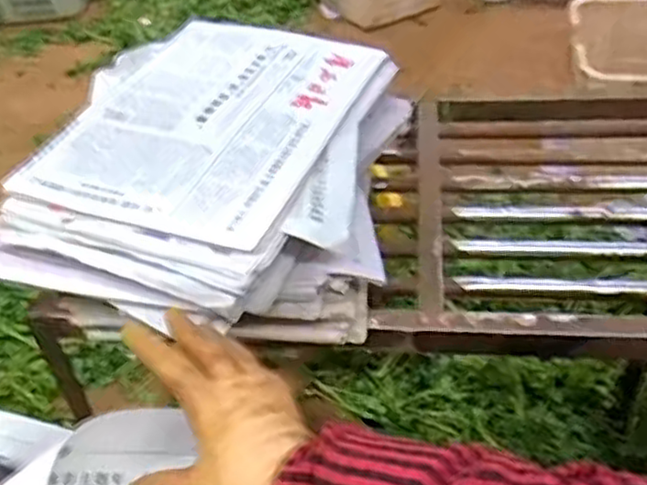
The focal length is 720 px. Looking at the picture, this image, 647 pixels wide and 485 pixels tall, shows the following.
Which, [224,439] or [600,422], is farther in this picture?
[600,422]

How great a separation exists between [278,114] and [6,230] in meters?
0.309

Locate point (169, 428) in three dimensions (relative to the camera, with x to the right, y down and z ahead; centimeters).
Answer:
(-11.8, 14.2, 55.2)

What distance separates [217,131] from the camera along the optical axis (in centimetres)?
78.3

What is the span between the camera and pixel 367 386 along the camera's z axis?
1688mm

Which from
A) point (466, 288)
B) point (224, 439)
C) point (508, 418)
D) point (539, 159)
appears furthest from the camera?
point (508, 418)

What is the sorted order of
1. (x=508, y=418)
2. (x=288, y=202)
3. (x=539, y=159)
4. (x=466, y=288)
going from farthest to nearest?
(x=508, y=418), (x=539, y=159), (x=466, y=288), (x=288, y=202)

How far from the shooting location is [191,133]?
0.782 metres

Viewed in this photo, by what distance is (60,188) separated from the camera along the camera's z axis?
0.719 meters

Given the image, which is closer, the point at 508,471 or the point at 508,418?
the point at 508,471

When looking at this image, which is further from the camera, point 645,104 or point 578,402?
point 578,402

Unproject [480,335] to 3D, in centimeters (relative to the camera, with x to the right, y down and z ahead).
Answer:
(15.9, 9.4, 73.6)

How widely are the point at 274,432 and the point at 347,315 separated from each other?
249 millimetres

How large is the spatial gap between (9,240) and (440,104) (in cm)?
63.8

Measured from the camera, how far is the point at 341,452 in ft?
1.431

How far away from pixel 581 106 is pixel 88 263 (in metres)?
0.753

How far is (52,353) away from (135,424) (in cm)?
30.3

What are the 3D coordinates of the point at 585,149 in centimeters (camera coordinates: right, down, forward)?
(36.1, -12.8, 100.2)

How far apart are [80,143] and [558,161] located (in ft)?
2.021

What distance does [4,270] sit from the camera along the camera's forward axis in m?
0.708

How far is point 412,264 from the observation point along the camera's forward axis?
809 millimetres

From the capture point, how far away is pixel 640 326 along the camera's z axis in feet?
2.412

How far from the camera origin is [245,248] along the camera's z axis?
64.7 cm
